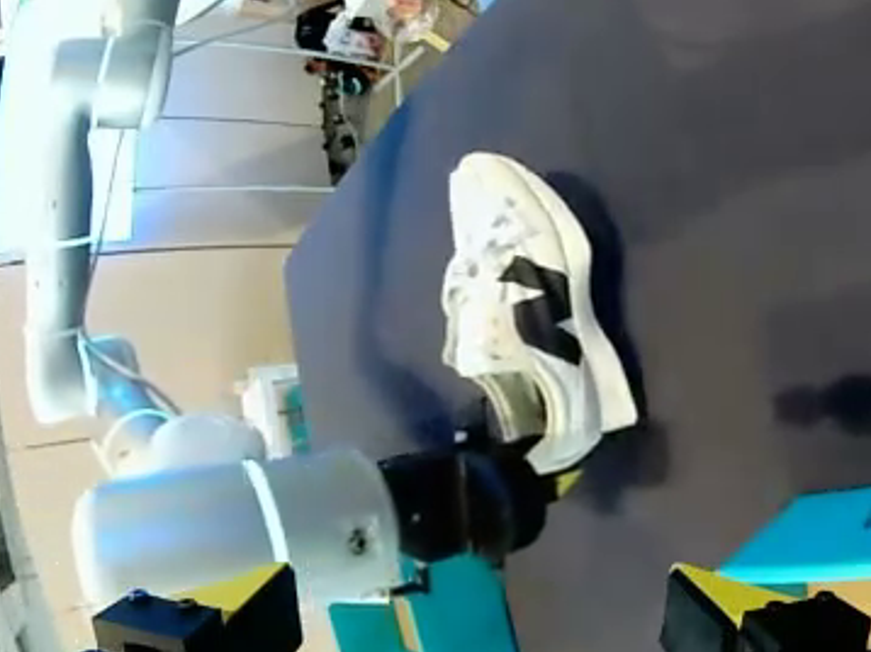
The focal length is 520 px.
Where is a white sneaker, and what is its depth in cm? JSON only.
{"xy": [526, 341], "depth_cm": 40.2}
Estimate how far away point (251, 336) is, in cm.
222.6
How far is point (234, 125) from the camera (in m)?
2.29
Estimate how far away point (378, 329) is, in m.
0.85
